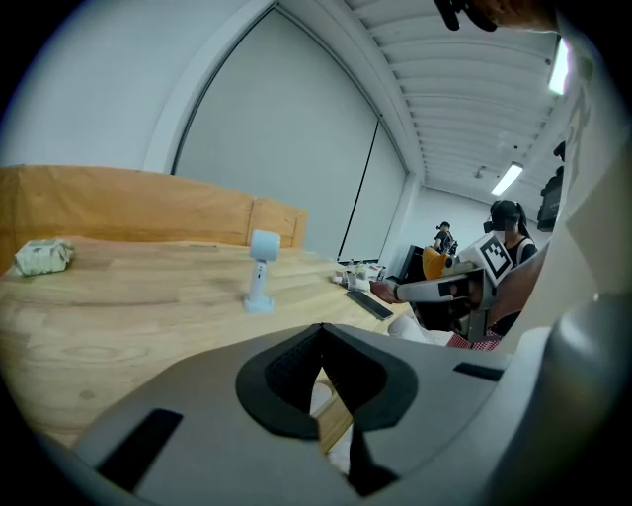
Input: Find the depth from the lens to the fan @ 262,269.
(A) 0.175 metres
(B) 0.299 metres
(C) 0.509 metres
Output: B
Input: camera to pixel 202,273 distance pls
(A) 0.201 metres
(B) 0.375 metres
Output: B
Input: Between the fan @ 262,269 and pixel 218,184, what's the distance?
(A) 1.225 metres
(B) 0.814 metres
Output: B
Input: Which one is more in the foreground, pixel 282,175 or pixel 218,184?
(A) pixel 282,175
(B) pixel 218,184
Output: B
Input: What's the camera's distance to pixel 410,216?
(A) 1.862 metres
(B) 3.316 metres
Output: B
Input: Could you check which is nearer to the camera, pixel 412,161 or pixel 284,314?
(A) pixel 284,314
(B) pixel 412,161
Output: A
